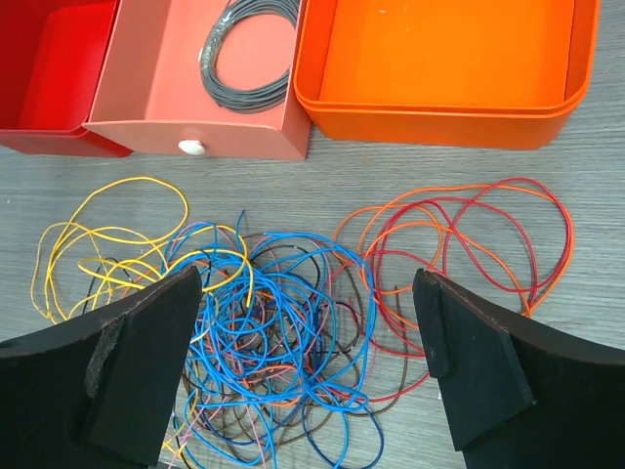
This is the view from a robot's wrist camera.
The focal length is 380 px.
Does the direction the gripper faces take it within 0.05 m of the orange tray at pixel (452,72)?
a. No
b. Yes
a
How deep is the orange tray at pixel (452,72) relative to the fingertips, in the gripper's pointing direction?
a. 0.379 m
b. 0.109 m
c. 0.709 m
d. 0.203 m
d
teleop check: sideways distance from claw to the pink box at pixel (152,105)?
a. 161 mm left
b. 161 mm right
a
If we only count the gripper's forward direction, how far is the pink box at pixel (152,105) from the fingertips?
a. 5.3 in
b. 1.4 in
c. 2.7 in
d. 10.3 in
d
